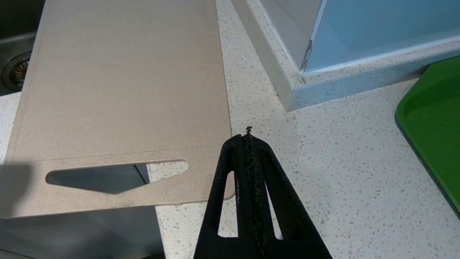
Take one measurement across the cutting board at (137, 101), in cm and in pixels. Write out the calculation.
Actual size ≈ 25.1 cm
Endpoints: (19, 101), (227, 101)
Apparent size = 227 − 19 = 208 px
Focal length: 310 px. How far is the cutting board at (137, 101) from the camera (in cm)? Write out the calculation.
Distance = focal length × actual size / apparent size = 310 × 25.1 / 208 = 37.4 cm
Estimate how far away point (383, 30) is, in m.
0.297
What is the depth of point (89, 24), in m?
0.419
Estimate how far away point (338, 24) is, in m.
0.274
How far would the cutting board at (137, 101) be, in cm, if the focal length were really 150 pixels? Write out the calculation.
Distance = focal length × actual size / apparent size = 150 × 25.1 / 208 = 18.1 cm
